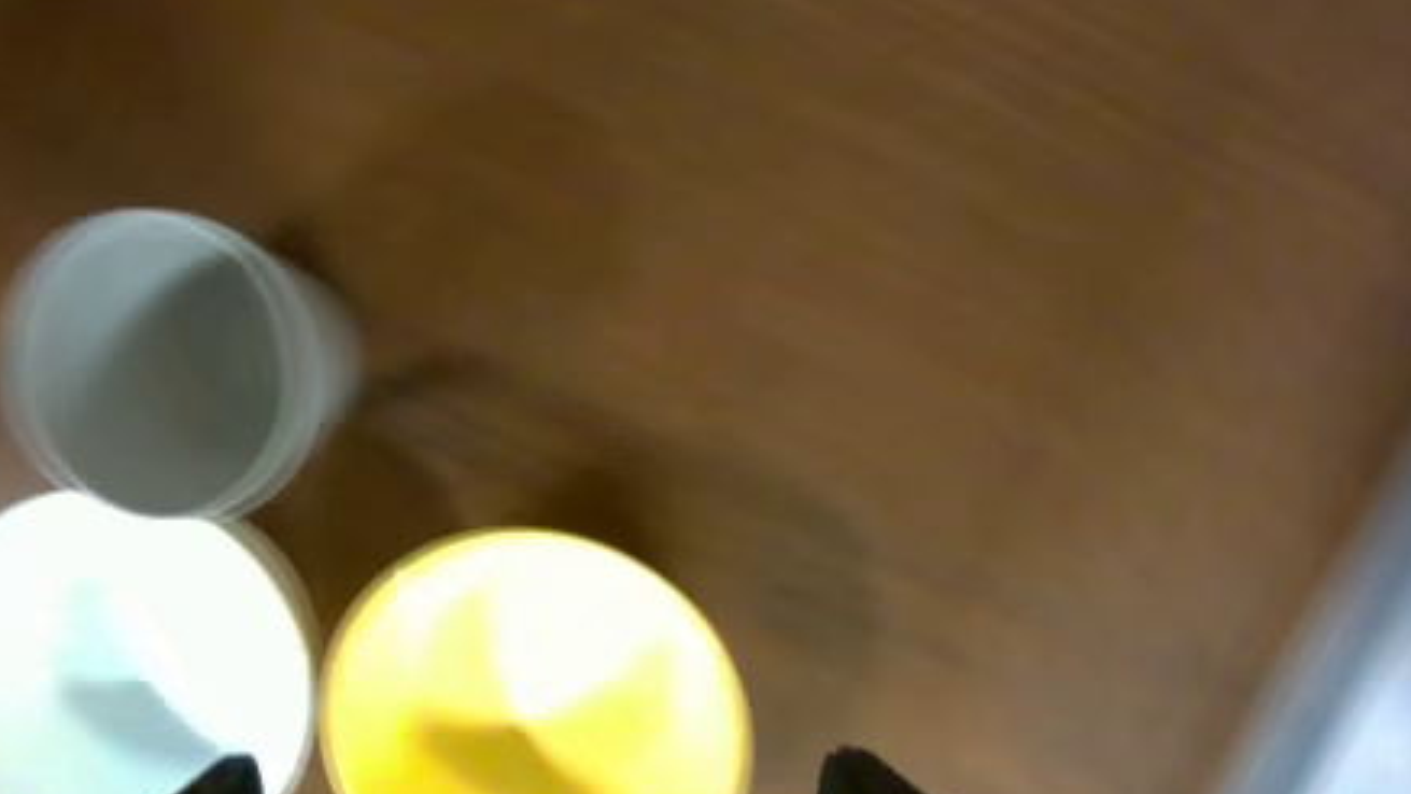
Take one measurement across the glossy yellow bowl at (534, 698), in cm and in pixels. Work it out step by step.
Physical span ≈ 12.5 cm
Opposite edges: (324, 731), (750, 731)
Apparent span = 750 − 324 = 426 px
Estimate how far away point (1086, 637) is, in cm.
33.1
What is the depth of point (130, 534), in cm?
35.0
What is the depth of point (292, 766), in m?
0.336
